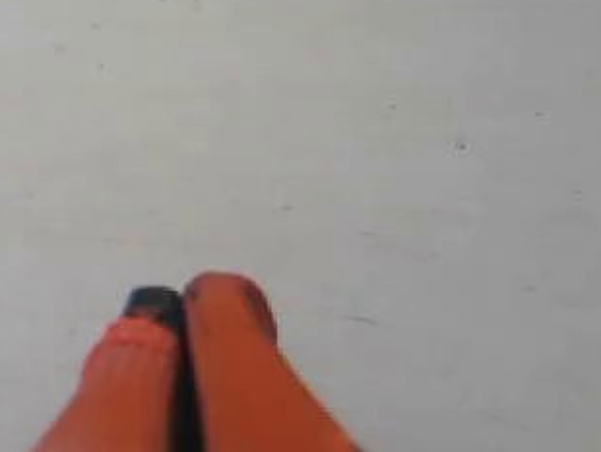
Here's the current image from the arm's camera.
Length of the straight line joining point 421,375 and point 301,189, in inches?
The direct distance between point 421,375 and point 301,189 works out to 3.8 inches.
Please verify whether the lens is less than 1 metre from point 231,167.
Yes.
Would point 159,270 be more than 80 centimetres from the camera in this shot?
No.
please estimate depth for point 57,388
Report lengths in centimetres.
Seen from the camera, point 57,388 lies at a depth of 32.6 centimetres.
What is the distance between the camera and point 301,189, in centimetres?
Point 301,189 lies at roughly 39.3 centimetres from the camera.
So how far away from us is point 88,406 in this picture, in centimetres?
Relative to the camera, point 88,406 sits at a depth of 8.9 centimetres.
